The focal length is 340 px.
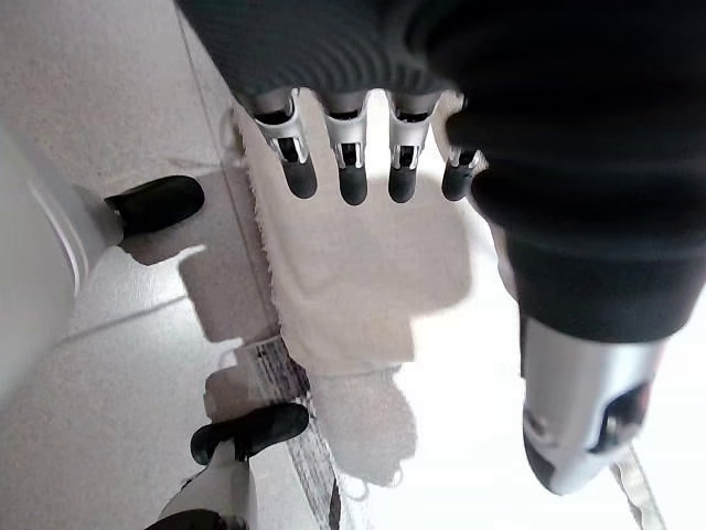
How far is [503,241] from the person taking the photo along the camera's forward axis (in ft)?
0.234

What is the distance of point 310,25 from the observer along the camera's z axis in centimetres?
6.2

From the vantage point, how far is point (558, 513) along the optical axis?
382 mm

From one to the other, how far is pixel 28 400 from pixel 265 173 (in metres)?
0.589

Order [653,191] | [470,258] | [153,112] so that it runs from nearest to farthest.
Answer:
1. [653,191]
2. [470,258]
3. [153,112]

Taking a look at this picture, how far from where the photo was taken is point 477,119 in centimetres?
6.0

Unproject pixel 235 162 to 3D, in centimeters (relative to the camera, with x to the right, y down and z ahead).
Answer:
(-22.3, -21.8, 61.5)

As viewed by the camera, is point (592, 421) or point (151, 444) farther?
point (151, 444)

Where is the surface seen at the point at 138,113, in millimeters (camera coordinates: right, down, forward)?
(-375, -290, 582)

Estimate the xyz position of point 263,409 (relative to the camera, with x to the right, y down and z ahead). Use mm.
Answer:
(-183, 233, 647)

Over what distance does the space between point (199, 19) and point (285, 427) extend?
25.53 inches

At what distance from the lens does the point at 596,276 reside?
6.0 centimetres

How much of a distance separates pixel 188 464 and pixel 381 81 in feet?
2.476

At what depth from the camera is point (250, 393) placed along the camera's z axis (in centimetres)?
64.8

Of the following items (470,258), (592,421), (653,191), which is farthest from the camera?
(470,258)

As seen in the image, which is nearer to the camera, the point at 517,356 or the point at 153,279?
the point at 517,356

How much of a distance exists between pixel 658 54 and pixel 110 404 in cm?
78.2

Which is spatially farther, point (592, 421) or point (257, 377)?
point (257, 377)

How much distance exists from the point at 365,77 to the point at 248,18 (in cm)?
2.4

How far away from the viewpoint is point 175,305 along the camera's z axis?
616mm

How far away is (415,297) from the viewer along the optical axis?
15.07 inches

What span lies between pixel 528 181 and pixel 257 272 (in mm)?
616

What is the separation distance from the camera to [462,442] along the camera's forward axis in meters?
0.398
